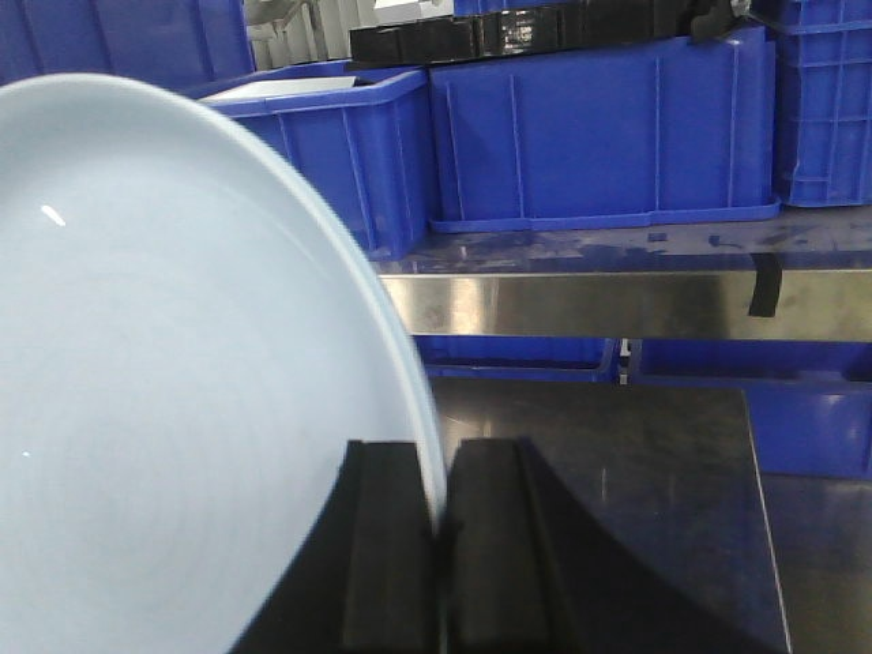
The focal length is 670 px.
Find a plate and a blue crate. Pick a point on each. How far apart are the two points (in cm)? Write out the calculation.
Plate: pixel (200, 333), depth: about 15.2 cm
Blue crate: pixel (651, 132), depth: about 65.3 cm
Difference across the image: about 31.1 cm
Depth difference = 65.3 - 15.2 = 50.1 cm
Total distance = sqrt(difference across the image^2 + depth difference^2) = sqrt(31.1^2 + 50.1^2) = 59.0 cm
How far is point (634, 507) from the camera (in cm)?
43.7
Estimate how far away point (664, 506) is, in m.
0.43
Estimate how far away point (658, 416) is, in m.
0.52
